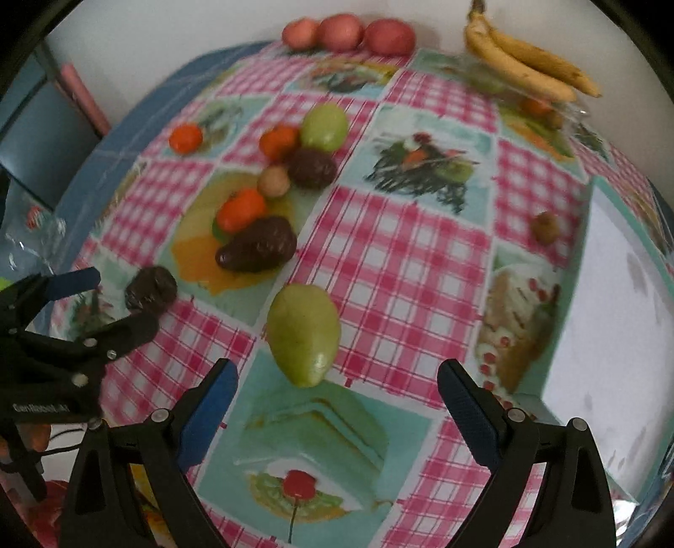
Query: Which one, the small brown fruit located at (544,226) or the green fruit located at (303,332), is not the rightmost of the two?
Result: The green fruit
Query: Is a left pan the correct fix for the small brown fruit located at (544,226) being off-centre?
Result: No
